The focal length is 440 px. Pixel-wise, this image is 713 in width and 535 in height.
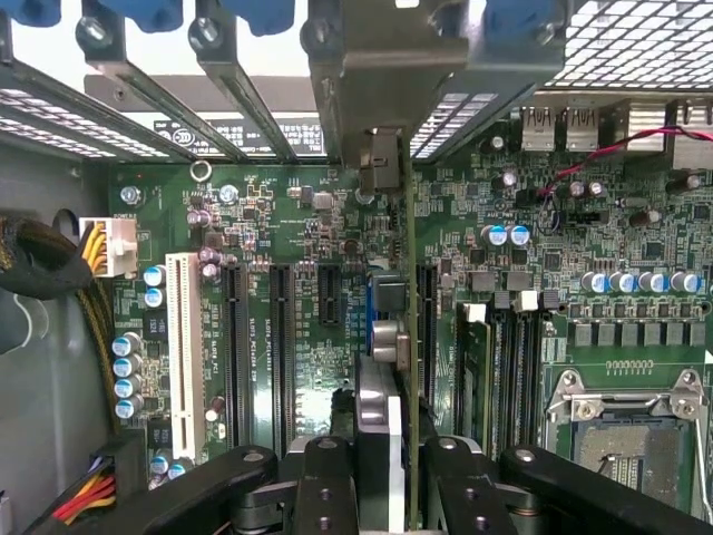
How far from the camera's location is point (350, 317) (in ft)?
0.633

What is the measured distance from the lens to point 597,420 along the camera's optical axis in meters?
0.197

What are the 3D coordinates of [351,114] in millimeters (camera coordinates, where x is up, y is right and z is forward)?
(39, -1, 108)

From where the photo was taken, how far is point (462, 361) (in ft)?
0.624

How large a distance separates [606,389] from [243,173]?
0.619 feet

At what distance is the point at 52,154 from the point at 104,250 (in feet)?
0.127

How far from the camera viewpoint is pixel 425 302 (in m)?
0.186

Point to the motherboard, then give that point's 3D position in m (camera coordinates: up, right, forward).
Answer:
[623, 245], at (0.012, 0.119, 0.193)

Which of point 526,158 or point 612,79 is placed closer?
point 612,79

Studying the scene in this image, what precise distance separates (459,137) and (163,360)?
15.2 centimetres

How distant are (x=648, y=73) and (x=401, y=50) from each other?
0.105 meters

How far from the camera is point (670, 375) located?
0.651 ft

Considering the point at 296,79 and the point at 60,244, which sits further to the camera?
the point at 60,244

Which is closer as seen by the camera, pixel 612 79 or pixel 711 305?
pixel 612 79

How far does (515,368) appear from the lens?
195mm

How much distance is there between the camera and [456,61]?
80 mm

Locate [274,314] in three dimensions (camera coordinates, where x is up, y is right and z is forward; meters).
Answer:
(-0.018, -0.035, 0.190)

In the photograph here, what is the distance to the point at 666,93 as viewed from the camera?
15.4 centimetres

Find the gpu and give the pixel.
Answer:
[392,368]
